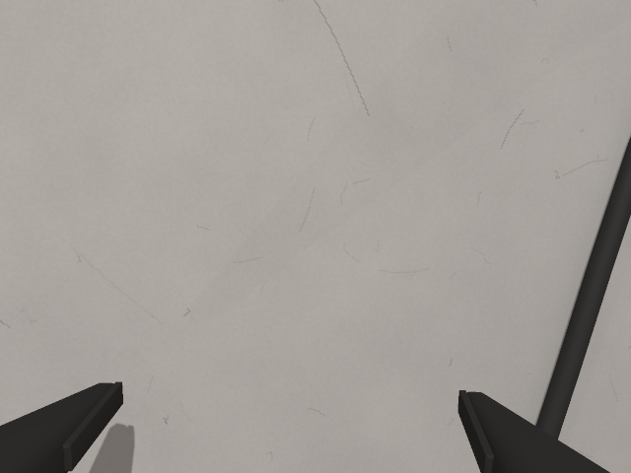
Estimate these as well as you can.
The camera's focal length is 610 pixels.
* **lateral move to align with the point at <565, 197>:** Right: 71 mm
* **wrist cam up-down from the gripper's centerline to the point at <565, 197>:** Up: 35 mm
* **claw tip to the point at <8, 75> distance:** 88 mm
